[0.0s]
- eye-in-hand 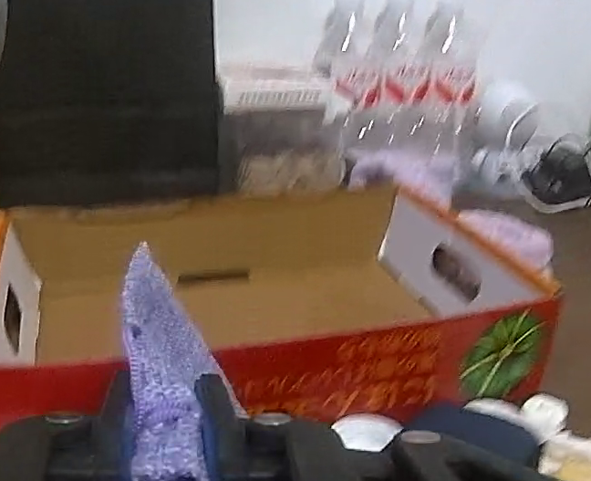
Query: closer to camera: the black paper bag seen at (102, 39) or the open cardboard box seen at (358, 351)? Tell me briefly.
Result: The nearer one is the open cardboard box.
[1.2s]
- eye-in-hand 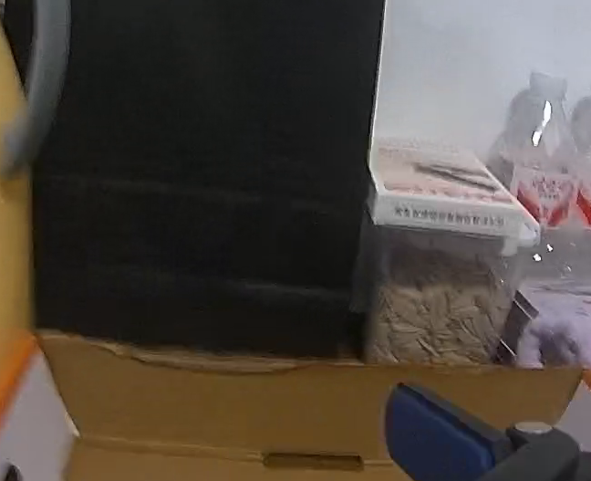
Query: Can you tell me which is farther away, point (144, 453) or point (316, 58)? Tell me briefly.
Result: That would be point (316, 58).
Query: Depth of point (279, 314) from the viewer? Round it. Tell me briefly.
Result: Point (279, 314) sits about 47 cm away.
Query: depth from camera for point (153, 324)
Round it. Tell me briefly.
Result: Roughly 47 cm.
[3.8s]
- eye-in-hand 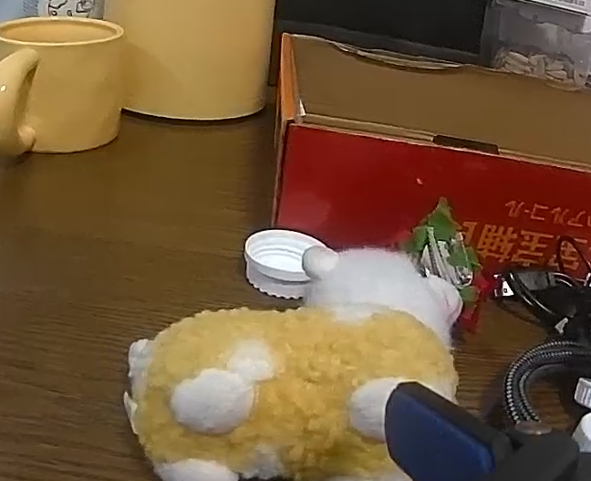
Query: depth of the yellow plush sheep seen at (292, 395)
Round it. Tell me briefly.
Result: Roughly 19 cm.
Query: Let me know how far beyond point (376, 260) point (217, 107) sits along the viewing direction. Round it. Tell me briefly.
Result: 25 cm farther.
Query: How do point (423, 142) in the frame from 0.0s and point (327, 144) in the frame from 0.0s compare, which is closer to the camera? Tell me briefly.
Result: That's point (327, 144) in the frame from 0.0s.
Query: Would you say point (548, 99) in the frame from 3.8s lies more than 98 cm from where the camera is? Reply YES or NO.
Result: NO
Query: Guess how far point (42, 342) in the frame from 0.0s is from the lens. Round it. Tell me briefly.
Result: Maybe 44 cm.
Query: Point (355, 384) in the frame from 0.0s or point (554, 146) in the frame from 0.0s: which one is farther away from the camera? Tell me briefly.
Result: I'd go with point (554, 146) in the frame from 0.0s.
